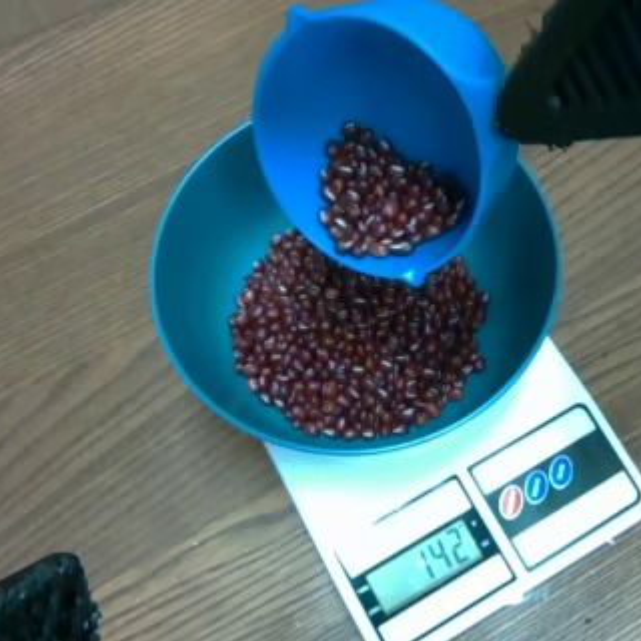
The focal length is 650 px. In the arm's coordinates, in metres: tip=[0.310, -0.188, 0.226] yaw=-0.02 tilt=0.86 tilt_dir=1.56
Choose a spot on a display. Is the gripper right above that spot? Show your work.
Display: at (425, 557)
Where the gripper would land: (411, 623)
Offset right in the picture ~ 0.006 m
Offset up in the picture ~ 0.029 m
Picture right, in the arm's axes = (cos(yaw), sin(yaw)) = (cos(-0.02), sin(-0.02)) = (1.000, -0.020)
Picture up, in the arm's axes = (-sin(yaw), cos(yaw)) = (0.020, 1.000)
Move = offset right * picture right + offset up * picture up = 0.006 * (1.000, -0.020) + 0.029 * (0.020, 1.000) = (0.007, 0.029) m
Target = tip + move = (0.310, -0.188) + (0.007, 0.029) = (0.317, -0.159) m
Length of the move = sqrt(0.007**2 + 0.029**2) = 0.030 m
Lined up (within 0.02 m)? 0.030 >= 0.02, so no
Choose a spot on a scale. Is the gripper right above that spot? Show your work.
Scale: at (571, 471)
Where the gripper would land: (411, 623)
Offset right in the picture ~ 0.078 m
Offset up in the picture ~ 0.070 m
Picture right, in the arm's axes = (cos(yaw), sin(yaw)) = (cos(-0.02), sin(-0.02)) = (1.000, -0.020)
Picture up, in the arm's axes = (-sin(yaw), cos(yaw)) = (0.020, 1.000)
Move = offset right * picture right + offset up * picture up = 0.078 * (1.000, -0.020) + 0.070 * (0.020, 1.000) = (0.079, 0.068) m
Target = tip + move = (0.310, -0.188) + (0.079, 0.068) = (0.389, -0.120) m
Length of the move = sqrt(0.079**2 + 0.068**2) = 0.104 m
Lined up (within 0.02 m)? 0.104 >= 0.02, so no
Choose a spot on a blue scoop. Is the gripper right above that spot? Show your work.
Blue scoop: at (377, 139)
Where the gripper would land: (411, 623)
Offset right in the picture ~ -0.013 m
Offset up in the picture ~ 0.157 m
Picture right, in the arm's axes = (cos(yaw), sin(yaw)) = (cos(-0.02), sin(-0.02)) = (1.000, -0.020)
Picture up, in the arm's axes = (-sin(yaw), cos(yaw)) = (0.020, 1.000)
Move = offset right * picture right + offset up * picture up = -0.013 * (1.000, -0.020) + 0.157 * (0.020, 1.000) = (-0.010, 0.157) m
Target = tip + move = (0.310, -0.188) + (-0.010, 0.157) = (0.300, -0.031) m
Length of the move = sqrt((-0.010)**2 + 0.157**2) = 0.157 m
Lined up (within 0.02 m)? 0.157 >= 0.02, so no
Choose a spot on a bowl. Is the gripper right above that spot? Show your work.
Bowl: at (201, 301)
Where the gripper would land: (411, 623)
Offset right in the picture ~ -0.097 m
Offset up in the picture ~ 0.134 m
Picture right, in the arm's axes = (cos(yaw), sin(yaw)) = (cos(-0.02), sin(-0.02)) = (1.000, -0.020)
Picture up, in the arm's axes = (-sin(yaw), cos(yaw)) = (0.020, 1.000)
Move = offset right * picture right + offset up * picture up = -0.097 * (1.000, -0.020) + 0.134 * (0.020, 1.000) = (-0.094, 0.136) m
Target = tip + move = (0.310, -0.188) + (-0.094, 0.136) = (0.216, -0.052) m
Length of the move = sqrt((-0.094)**2 + 0.136**2) = 0.165 m
Lined up (within 0.02 m)? 0.165 >= 0.02, so no
